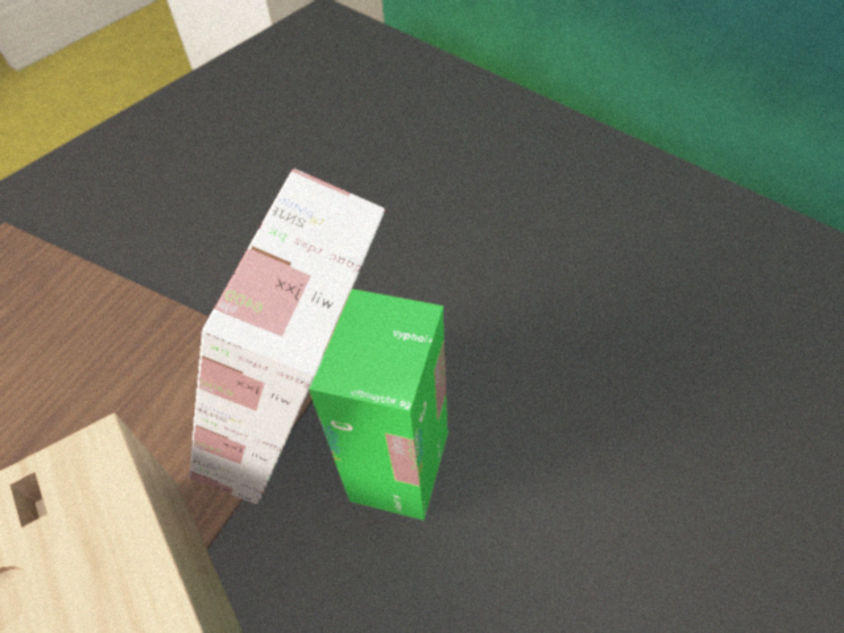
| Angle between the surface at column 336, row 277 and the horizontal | 22 degrees |
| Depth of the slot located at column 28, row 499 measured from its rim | 1.8 centimeters |
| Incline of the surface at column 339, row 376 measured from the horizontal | 0 degrees |
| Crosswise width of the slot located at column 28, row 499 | 0.9 centimeters |
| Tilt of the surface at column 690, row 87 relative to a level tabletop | 90 degrees |
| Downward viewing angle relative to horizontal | 54 degrees |
